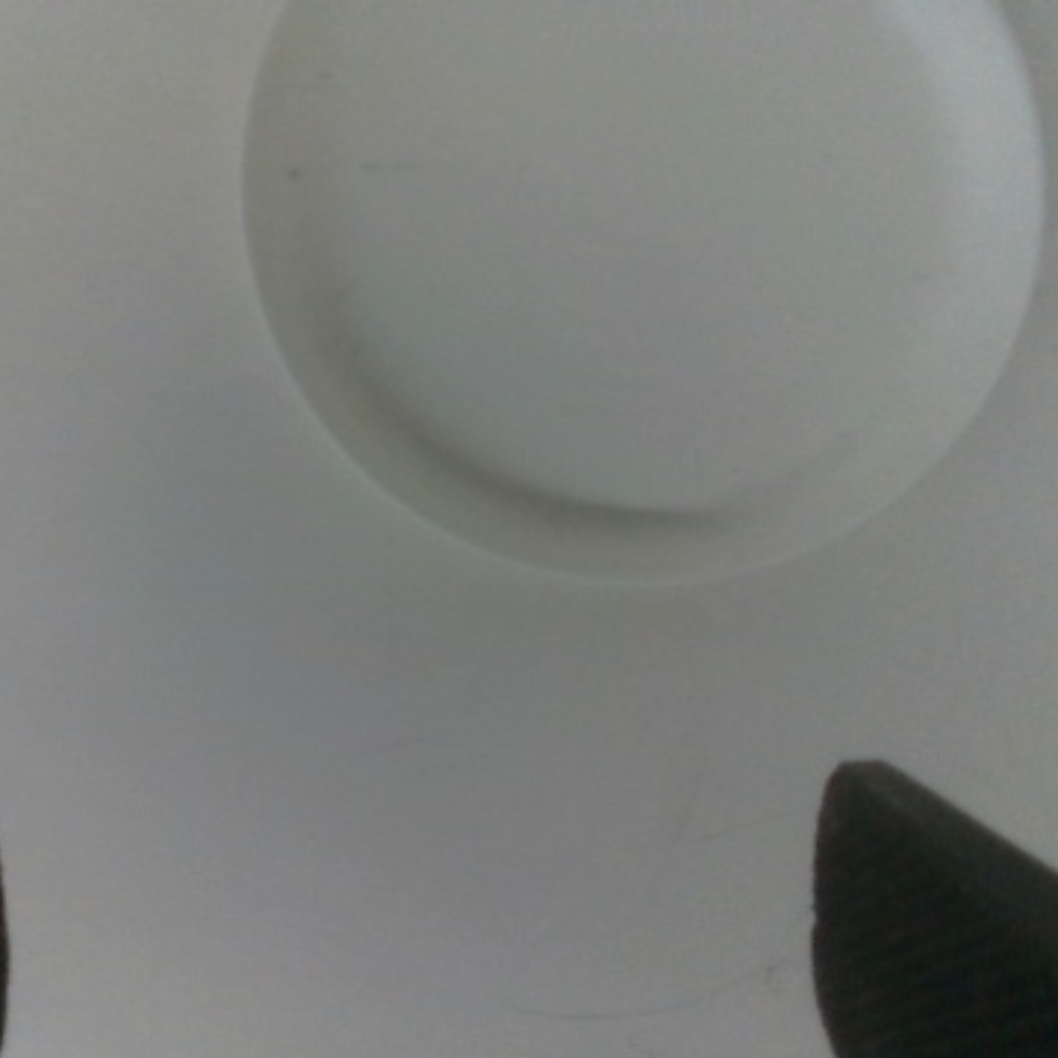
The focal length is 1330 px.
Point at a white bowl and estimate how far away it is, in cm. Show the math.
Position in the image: (646, 272)
Edges: (260, 293), (1030, 293)
Apparent size = 1030 - 260 = 770 px
True size ≈ 18.0 cm
Distance = focal length · true size / apparent size = 1330 · 18.0 / 770 = 31.1 cm
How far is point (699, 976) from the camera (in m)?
0.310
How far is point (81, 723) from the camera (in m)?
0.302
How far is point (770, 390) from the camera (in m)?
0.314
